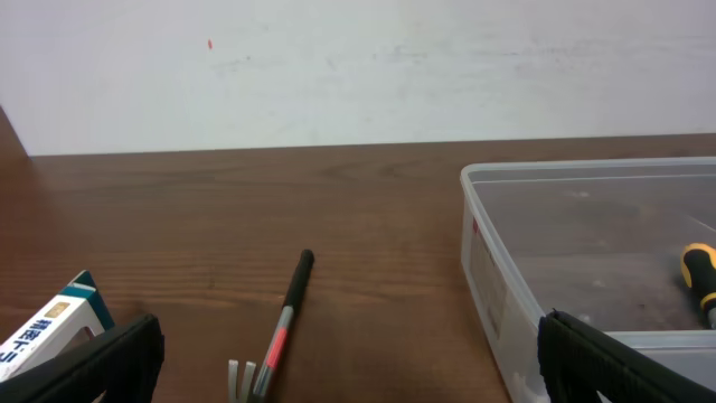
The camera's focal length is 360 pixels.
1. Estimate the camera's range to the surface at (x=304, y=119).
0.579m.
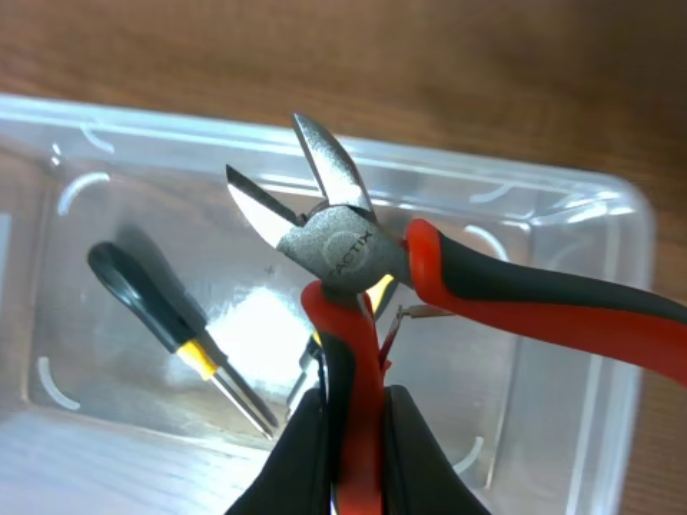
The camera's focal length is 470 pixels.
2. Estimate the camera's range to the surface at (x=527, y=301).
0.078m.
